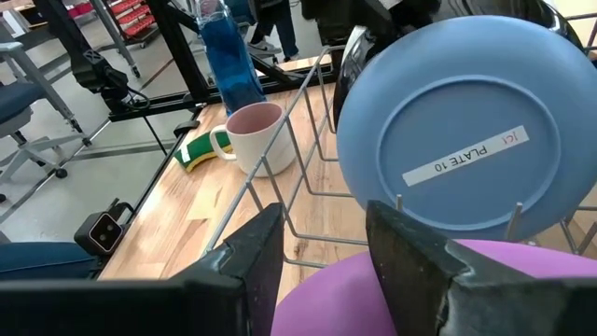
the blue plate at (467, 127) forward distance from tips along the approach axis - 10.5 centimeters.
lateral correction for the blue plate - Right by 10.3 centimeters.
